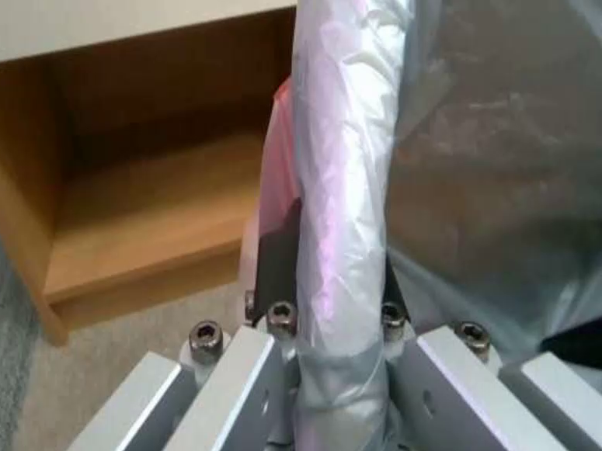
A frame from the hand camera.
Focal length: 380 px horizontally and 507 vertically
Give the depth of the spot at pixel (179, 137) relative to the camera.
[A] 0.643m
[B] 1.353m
[A] 0.643m
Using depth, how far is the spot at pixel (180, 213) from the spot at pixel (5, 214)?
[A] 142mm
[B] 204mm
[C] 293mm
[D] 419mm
[B] 204mm
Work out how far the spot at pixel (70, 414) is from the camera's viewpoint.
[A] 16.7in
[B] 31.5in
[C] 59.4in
[A] 16.7in
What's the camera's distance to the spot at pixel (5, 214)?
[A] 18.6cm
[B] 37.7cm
[B] 37.7cm
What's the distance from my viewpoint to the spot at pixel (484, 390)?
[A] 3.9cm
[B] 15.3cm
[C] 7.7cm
[C] 7.7cm
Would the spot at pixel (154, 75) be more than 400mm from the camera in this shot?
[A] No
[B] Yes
[B] Yes
